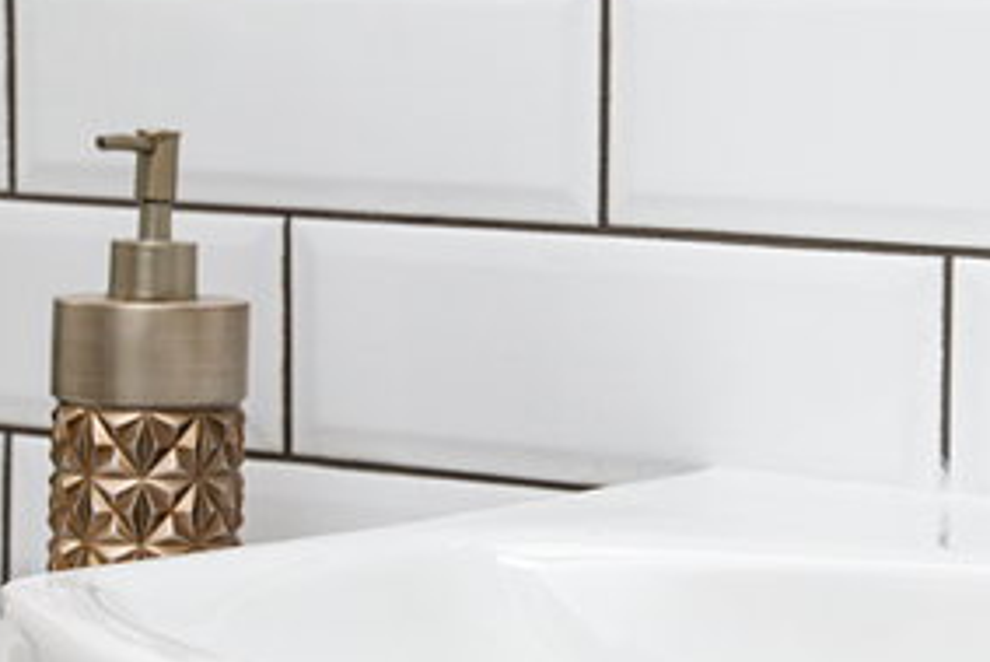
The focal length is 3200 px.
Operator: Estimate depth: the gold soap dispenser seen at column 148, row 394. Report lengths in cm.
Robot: Approx. 112.5 centimetres.
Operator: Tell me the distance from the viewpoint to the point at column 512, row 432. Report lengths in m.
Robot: Approx. 1.222 metres.
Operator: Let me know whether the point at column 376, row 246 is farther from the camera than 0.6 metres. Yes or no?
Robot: Yes.
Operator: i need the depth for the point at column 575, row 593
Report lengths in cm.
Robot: Approx. 100.3 centimetres.
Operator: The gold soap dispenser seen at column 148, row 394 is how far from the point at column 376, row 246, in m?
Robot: Approx. 0.142 metres.
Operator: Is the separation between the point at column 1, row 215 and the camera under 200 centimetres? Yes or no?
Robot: Yes.
